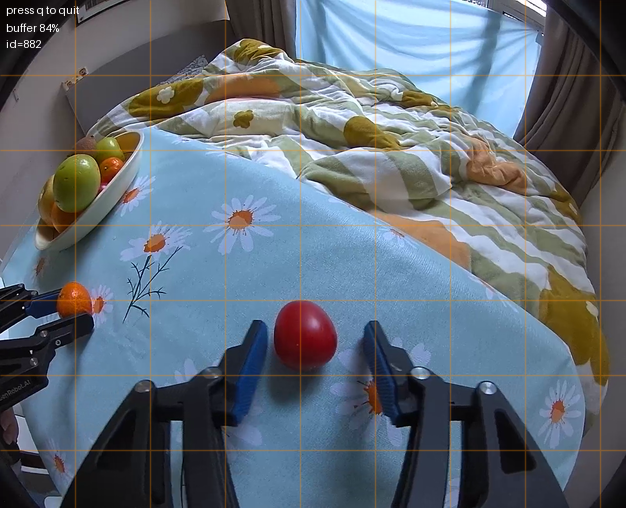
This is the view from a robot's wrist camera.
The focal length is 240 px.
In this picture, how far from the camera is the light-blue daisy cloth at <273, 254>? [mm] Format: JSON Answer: {"estimate_mm": 152}
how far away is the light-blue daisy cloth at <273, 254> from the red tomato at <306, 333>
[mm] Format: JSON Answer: {"estimate_mm": 66}
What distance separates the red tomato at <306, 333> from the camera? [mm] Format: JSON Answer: {"estimate_mm": 102}
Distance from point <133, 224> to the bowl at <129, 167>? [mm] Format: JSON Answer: {"estimate_mm": 66}
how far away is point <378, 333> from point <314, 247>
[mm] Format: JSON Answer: {"estimate_mm": 72}
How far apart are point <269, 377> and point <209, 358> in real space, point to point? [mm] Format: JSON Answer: {"estimate_mm": 36}
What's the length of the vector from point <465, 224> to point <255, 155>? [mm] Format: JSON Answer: {"estimate_mm": 450}
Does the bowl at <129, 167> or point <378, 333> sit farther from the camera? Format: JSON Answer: {"estimate": "bowl at <129, 167>"}
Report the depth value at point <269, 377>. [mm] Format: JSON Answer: {"estimate_mm": 115}
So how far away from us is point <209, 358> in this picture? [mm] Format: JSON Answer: {"estimate_mm": 119}
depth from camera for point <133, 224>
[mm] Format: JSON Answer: {"estimate_mm": 174}
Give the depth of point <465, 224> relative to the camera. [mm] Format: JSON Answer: {"estimate_mm": 390}
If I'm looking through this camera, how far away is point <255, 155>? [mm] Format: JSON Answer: {"estimate_mm": 468}
